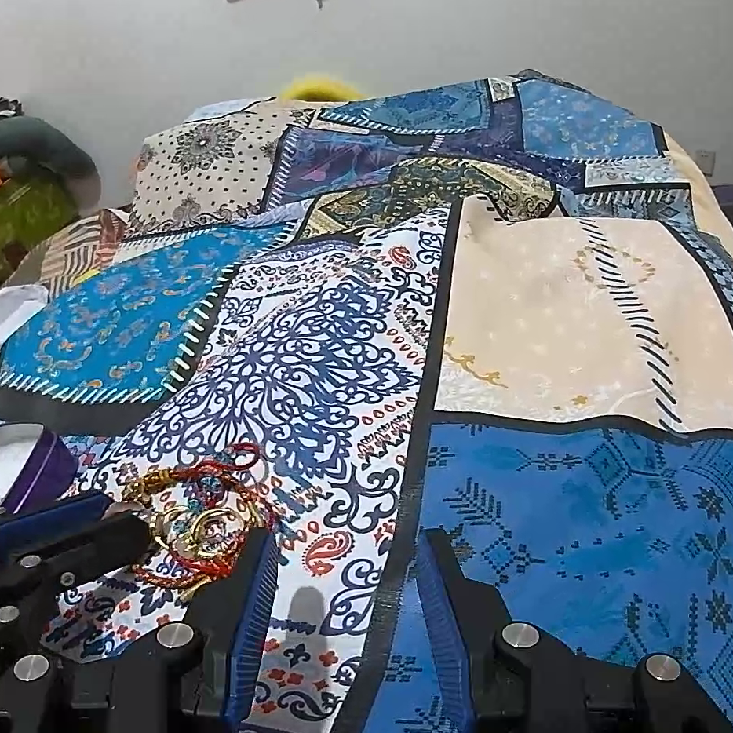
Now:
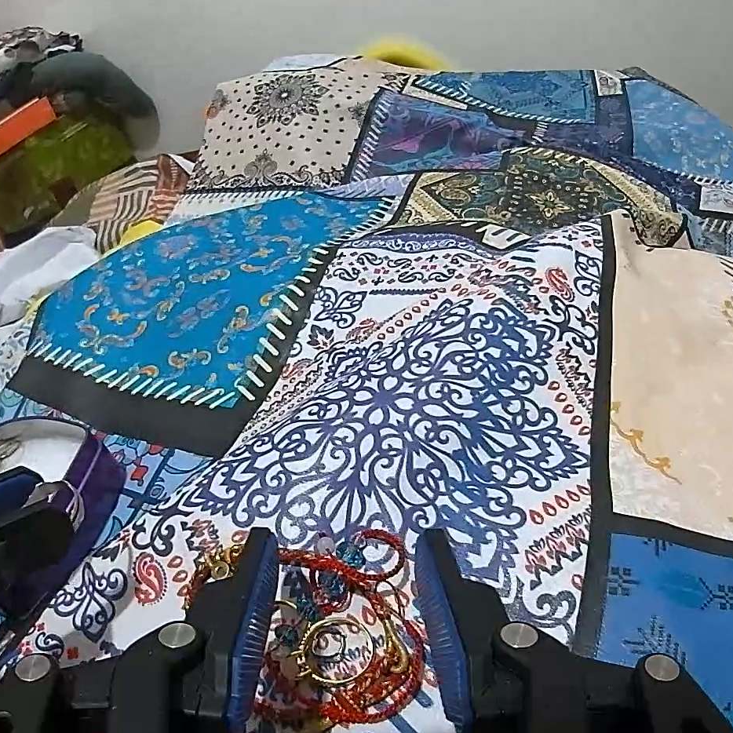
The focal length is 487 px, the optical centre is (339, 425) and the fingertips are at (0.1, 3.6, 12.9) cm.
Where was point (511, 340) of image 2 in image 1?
[354, 304]
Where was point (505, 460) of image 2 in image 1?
[348, 388]
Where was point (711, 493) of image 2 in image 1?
[539, 392]
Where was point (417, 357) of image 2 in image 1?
[279, 326]
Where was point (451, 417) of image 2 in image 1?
[302, 362]
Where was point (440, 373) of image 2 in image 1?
[295, 333]
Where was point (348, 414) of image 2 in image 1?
[227, 372]
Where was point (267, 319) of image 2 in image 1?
[184, 329]
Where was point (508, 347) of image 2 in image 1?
[351, 309]
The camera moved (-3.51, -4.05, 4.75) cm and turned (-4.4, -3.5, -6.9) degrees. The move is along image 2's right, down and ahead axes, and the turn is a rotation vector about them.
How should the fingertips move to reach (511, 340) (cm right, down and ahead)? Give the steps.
Same point in image 1: (354, 304)
Lens distortion: too large to triangulate
Estimated depth ≈ 17.0 cm
Right of the camera ≈ 6.4 cm
Down from the camera ≈ -3.1 cm
Offset = (right, down, depth) − fingertips = (6.4, -3.1, 17.0) − (0.1, 3.6, 12.9) = (6.3, -6.7, 4.1) cm
Is that point where the fingertips would close? no
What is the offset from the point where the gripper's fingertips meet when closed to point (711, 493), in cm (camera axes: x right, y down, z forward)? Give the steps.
Same point in image 1: (539, 392)
Lens distortion: too large to triangulate
Estimated depth ≈ 12.9 cm
Right of the camera ≈ 12.7 cm
Down from the camera ≈ 2.3 cm
Offset = (right, down, depth) − fingertips = (12.7, 2.3, 12.9) − (0.1, 3.6, 12.9) = (12.6, -1.3, 0.0) cm
Is that point where the fingertips would close? no
